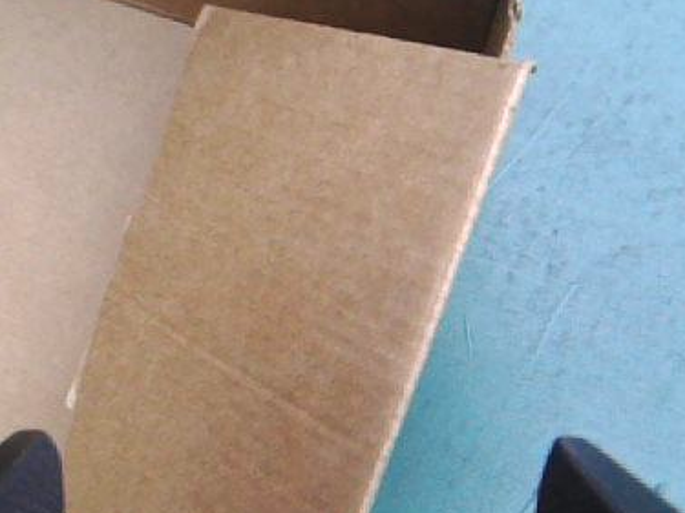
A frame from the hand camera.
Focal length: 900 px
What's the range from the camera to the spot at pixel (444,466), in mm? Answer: 294 mm
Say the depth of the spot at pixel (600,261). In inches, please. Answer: 11.6 in
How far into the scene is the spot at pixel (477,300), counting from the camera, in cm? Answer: 29.6 cm
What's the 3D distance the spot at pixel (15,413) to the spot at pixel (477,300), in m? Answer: 0.157 m
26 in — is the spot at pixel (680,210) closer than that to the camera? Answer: yes
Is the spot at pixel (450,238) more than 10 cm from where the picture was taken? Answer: yes
